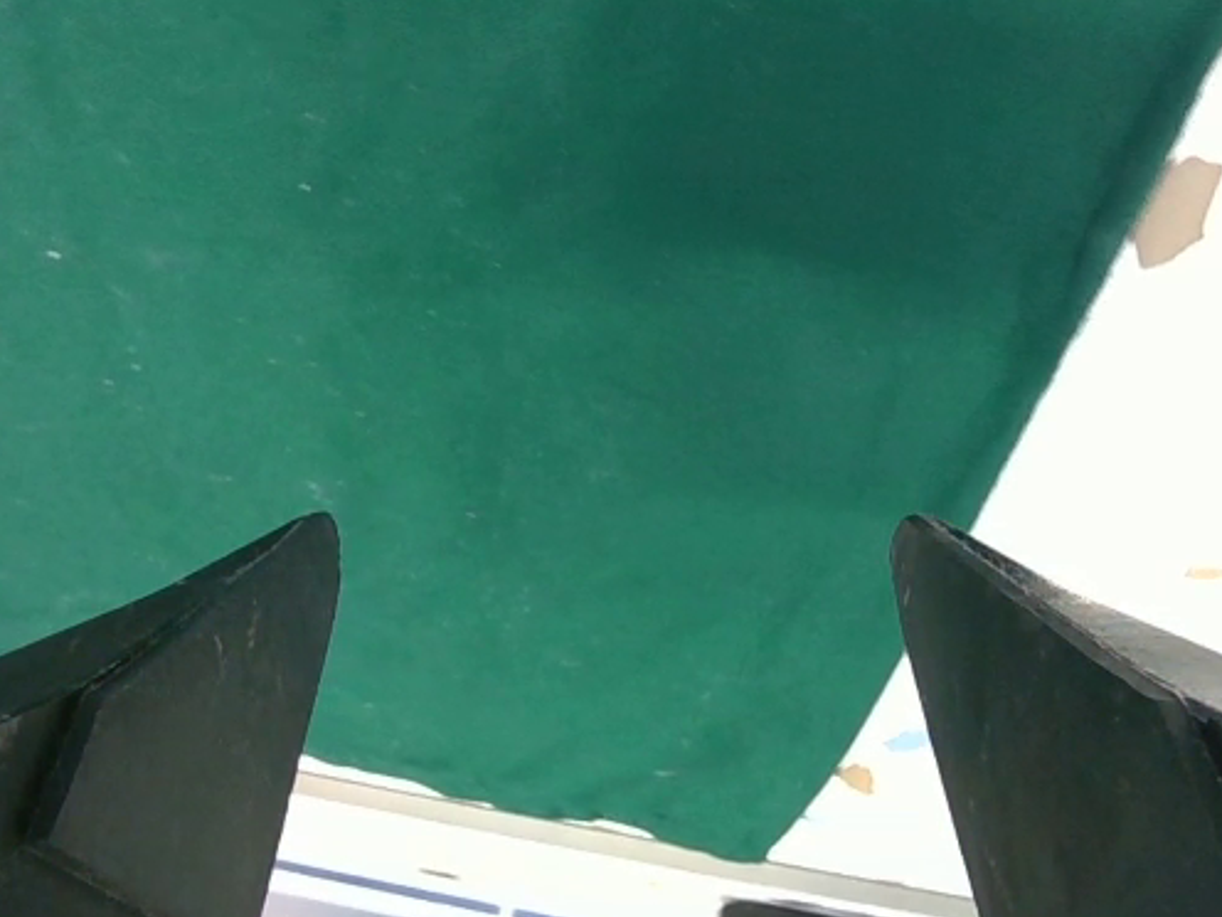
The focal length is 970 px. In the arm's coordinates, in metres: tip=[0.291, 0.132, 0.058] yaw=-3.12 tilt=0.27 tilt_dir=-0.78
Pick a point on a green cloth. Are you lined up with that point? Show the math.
Green cloth: pixel (607, 205)
Going straight down, the gripper lands at: (663, 357)
Error right in the picture ≈ -0.010 m
Error up in the picture ≈ 0.031 m
Picture right, in the arm's axes = (cos(yaw), sin(yaw)) = (cos(-3.12), sin(-3.12)) = (-1.000, -0.022)
Picture up, in the arm's axes = (-sin(yaw), cos(yaw)) = (0.022, -1.000)
Move = error right × picture right + error up × picture up = -0.010 × (-1.000, -0.022) + 0.031 × (0.022, -1.000) = (0.011, -0.031) m
New position = tip + move = (0.291, 0.132) + (0.011, -0.031) = (0.302, 0.101) m
Distance to move = √(0.011² + (-0.031)²) = 0.033 m
Lined up (within 0.02 m)? 0.033 ≥ 0.02, so no
